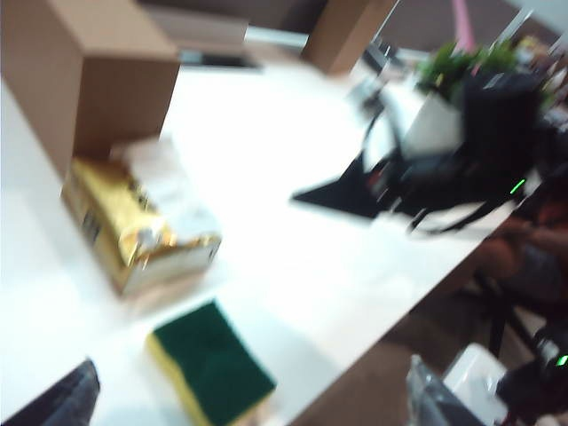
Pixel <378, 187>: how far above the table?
It's 198 millimetres up.
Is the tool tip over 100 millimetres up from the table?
yep
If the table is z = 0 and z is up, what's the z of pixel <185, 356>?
Its height is 27 millimetres.
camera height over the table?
The camera is at 349 millimetres.
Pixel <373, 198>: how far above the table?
It's 187 millimetres up.
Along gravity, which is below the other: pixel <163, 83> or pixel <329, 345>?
It's pixel <329, 345>.
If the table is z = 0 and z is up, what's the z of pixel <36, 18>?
Its height is 138 millimetres.
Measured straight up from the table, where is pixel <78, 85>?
Its height is 135 millimetres.
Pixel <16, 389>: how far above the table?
Its height is 0 millimetres.
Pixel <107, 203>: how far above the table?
It's 57 millimetres up.
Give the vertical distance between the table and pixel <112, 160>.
Its height is 58 millimetres.
